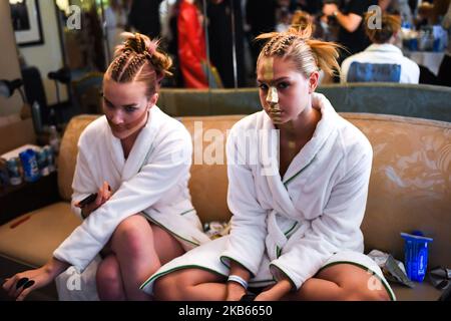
Is the blue plastic cup more in the foreground than the spot at (188, 2)?

Yes

How far away does the spot at (27, 191) sit from the point where this was shot?

Around 319 cm

What's the distance to the spot at (72, 145) from the camera position?

Around 322 cm

What is the direct line distance between the blue plastic cup at (416, 255) and the spot at (123, 233)?

Around 101 cm

Give me the depth of the spot at (123, 233).

Around 254 cm

What is the true 3D distance from the spot at (72, 145) to the spot at (27, 191)?

Around 27 cm

